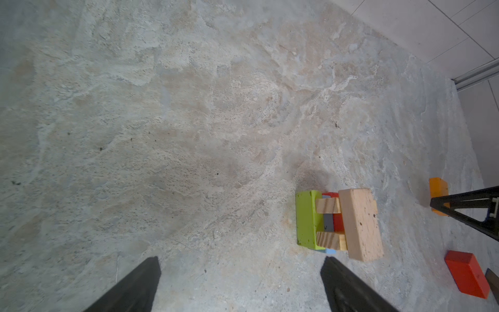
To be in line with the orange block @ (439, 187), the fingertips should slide 355 mm to the right.
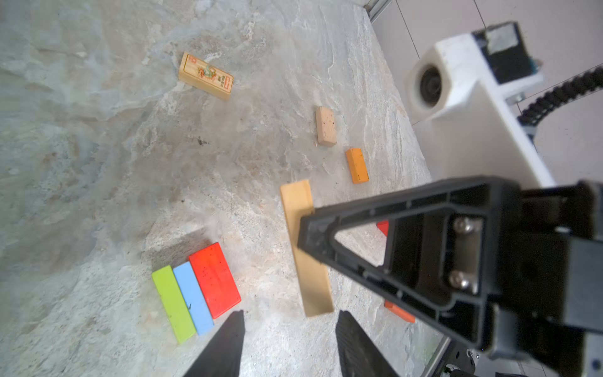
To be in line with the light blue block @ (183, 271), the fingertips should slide 95 mm to the left.
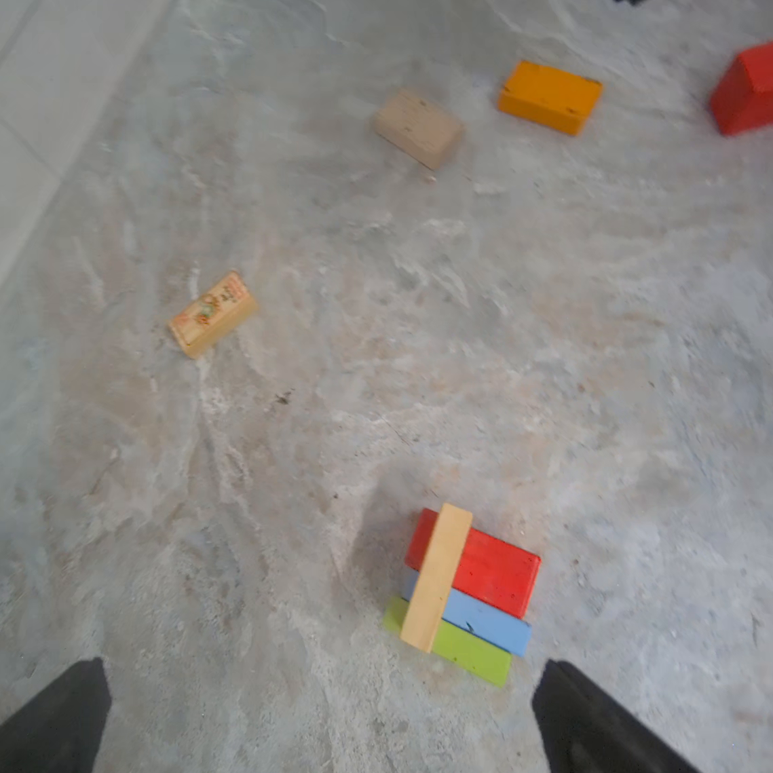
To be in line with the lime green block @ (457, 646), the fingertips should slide 68 mm to the right.
